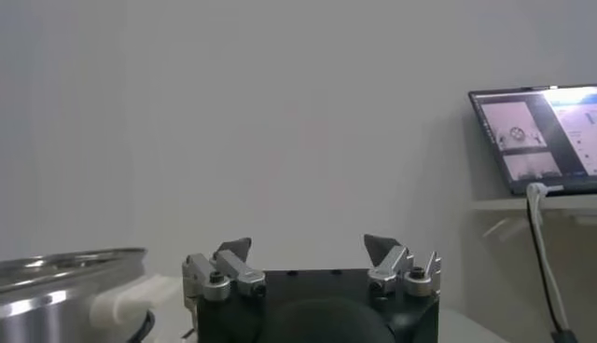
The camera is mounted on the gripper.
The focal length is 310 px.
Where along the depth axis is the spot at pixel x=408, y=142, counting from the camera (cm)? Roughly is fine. It's about 68cm away.
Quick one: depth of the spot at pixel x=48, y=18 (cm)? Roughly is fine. It's about 66cm away.
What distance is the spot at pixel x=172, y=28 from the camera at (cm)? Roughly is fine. Looks like 68cm.
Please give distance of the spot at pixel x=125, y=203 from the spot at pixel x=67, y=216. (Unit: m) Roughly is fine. Around 0.12m.
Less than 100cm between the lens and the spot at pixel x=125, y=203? Yes
